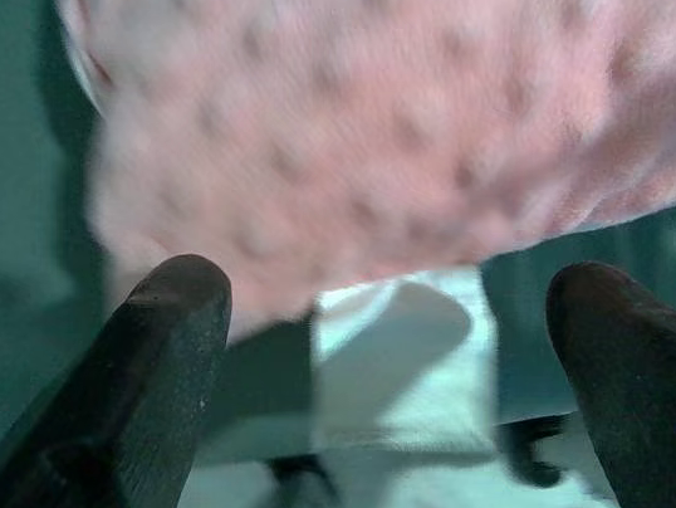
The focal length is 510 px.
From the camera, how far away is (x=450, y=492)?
0.608 metres

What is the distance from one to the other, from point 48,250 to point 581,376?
0.158 metres

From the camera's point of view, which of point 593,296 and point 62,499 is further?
point 593,296

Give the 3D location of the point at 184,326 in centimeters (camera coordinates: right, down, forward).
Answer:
(-2.3, 1.1, 7.7)

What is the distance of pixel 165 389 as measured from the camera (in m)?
0.070

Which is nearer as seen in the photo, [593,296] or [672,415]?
[672,415]

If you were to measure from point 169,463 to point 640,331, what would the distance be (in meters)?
0.071

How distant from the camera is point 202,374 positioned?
3.49 inches

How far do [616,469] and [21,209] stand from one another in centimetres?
17.5

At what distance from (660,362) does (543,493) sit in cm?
65.7

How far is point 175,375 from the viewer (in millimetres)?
73

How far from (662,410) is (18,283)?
18.1cm

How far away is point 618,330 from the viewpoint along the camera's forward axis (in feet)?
0.256

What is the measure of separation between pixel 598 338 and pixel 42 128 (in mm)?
164

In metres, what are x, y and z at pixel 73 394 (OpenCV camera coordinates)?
(-0.031, 0.017, 0.062)

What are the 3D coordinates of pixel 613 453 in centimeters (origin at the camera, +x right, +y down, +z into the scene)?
(4.3, 3.1, 7.9)

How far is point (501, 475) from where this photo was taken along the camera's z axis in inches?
24.20

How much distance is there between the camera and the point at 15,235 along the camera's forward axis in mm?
168

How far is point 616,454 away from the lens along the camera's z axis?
78 mm

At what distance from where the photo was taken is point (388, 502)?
1.980 feet
